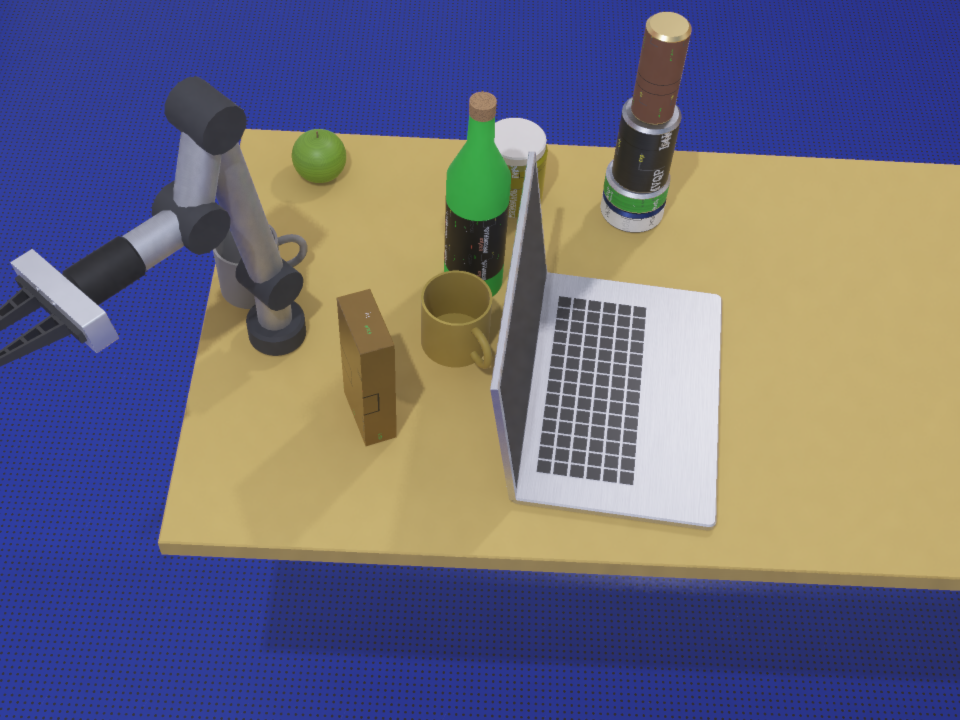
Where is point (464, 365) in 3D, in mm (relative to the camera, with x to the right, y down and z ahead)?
(-19, 7, 1532)

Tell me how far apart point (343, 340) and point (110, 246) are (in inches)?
11.27

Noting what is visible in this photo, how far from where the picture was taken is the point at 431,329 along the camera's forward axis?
4.893ft

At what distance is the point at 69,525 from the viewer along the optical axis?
7.295 feet

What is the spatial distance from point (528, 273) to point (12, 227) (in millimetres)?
1598

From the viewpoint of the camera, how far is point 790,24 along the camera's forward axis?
3145mm

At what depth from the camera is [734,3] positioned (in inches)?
125.43

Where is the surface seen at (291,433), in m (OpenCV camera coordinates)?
(-0.220, 0.086, 1.466)

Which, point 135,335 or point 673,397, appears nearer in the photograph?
point 673,397

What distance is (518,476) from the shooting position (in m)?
1.425

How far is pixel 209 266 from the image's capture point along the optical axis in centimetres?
259.5

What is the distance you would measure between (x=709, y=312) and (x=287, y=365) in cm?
53.1

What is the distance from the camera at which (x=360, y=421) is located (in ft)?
4.733

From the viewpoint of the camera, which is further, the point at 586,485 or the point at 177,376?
the point at 177,376

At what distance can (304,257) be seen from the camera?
5.210 ft

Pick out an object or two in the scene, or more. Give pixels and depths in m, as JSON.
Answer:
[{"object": "bottle", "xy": [478, 199], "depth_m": 1.447}, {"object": "laptop", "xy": [605, 389], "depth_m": 1.506}]

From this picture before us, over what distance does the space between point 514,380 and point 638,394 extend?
0.213m

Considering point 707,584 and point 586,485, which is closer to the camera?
point 586,485
